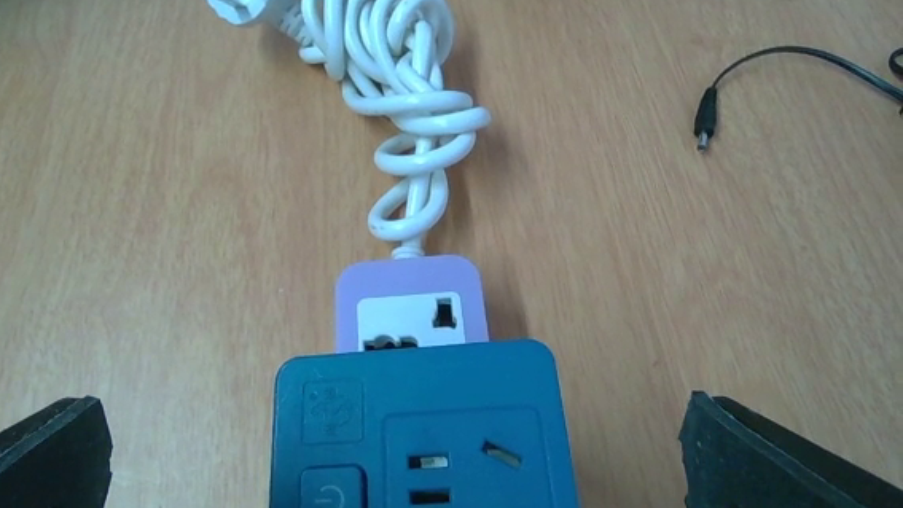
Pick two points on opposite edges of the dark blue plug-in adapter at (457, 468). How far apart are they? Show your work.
Actual span ≈ 5.7 cm
Opposite edges: (273, 468), (572, 468)
Span in pixels = 572 - 273 = 299 px
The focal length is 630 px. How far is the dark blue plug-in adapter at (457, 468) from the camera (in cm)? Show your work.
Depth = focal length · actual span / span in pixels = 630 · 5.7 / 299 = 12.0 cm
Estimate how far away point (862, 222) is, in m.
0.242
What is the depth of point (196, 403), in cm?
22.3
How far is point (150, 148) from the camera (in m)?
0.286
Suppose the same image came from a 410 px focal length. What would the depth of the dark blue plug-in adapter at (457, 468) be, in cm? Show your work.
Depth = focal length · actual span / span in pixels = 410 · 5.7 / 299 = 7.8 cm
